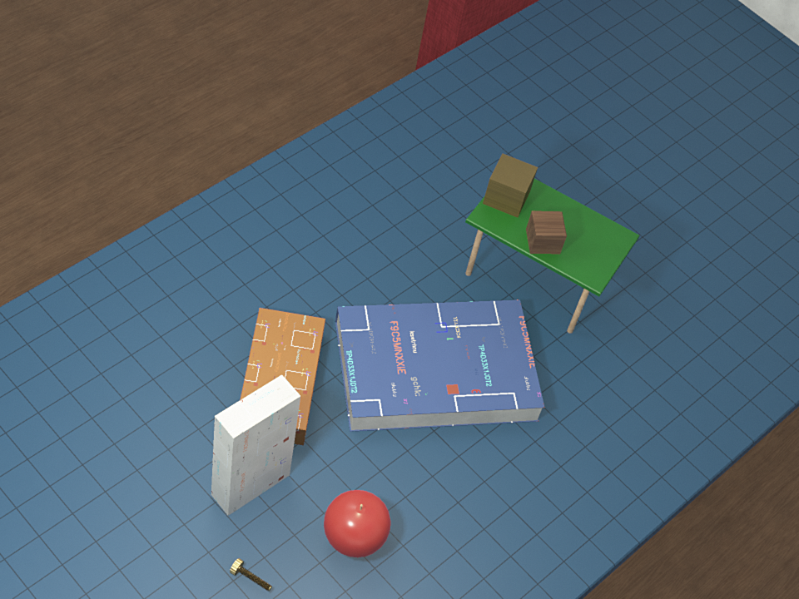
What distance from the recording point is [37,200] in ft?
8.81

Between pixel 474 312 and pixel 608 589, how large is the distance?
0.78m

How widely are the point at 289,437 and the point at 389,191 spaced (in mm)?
495

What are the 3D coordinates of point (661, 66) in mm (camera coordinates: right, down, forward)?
(412, -368, 2171)

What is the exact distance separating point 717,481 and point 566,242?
0.91 metres

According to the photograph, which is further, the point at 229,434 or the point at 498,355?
the point at 498,355

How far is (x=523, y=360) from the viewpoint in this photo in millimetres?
1763

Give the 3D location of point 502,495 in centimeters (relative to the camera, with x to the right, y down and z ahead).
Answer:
(12.6, 23.9, 168.5)

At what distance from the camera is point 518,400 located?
172.7cm

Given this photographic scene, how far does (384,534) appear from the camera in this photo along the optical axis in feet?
5.17

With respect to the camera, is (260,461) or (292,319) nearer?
(260,461)

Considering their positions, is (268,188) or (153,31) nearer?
(268,188)

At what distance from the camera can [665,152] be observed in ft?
6.76

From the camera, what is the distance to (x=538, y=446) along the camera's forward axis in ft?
5.68

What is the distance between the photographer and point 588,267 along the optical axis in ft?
5.79

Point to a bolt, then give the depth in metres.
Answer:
(248, 574), 1.567 metres

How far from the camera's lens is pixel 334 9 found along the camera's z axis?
3.11 metres

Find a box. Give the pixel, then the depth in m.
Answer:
(254, 444), 1.523 m

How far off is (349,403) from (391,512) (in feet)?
0.50
